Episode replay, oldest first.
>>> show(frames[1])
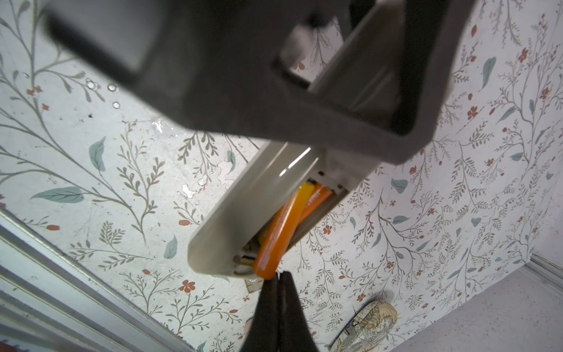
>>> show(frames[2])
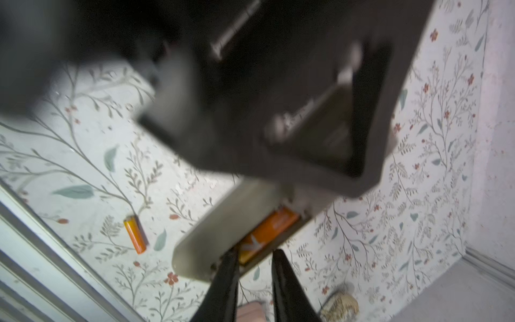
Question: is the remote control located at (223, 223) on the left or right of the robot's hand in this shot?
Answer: Left.

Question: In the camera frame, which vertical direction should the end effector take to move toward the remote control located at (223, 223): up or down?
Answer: Up.

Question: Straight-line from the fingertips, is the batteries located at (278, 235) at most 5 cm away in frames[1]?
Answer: Yes.

